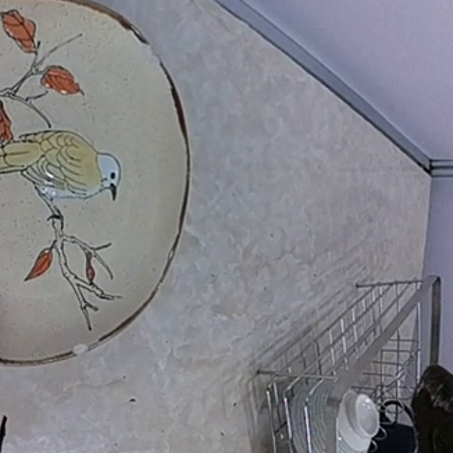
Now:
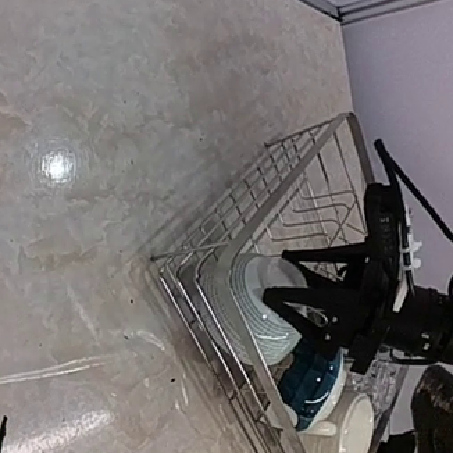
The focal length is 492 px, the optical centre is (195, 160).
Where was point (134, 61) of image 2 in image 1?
[285, 200]
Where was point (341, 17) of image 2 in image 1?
[431, 170]
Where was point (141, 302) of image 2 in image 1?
[240, 406]
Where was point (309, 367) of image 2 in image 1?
out of view
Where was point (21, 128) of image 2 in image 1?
[196, 247]
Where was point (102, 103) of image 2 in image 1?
[256, 234]
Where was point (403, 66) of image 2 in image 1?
out of view
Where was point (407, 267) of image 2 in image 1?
out of view
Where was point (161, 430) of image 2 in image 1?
out of view
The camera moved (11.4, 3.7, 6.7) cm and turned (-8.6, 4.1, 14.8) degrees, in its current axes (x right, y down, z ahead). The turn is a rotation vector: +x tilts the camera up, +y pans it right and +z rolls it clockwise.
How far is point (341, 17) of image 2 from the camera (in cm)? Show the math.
Match in image 1: (431, 170)
Lens distortion: too large to triangulate
Depth ≈ 90.4 cm
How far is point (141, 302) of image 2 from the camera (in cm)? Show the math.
Match in image 1: (240, 406)
Lens distortion: too large to triangulate
Depth ≈ 42.3 cm
